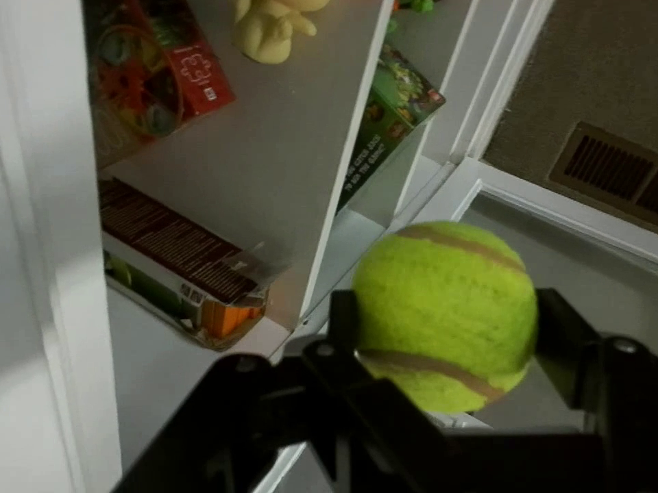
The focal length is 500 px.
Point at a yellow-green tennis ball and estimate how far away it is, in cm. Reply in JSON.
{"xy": [443, 286], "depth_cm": 14.5}
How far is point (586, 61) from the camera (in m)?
0.93
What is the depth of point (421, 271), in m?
0.15
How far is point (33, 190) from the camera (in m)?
0.14
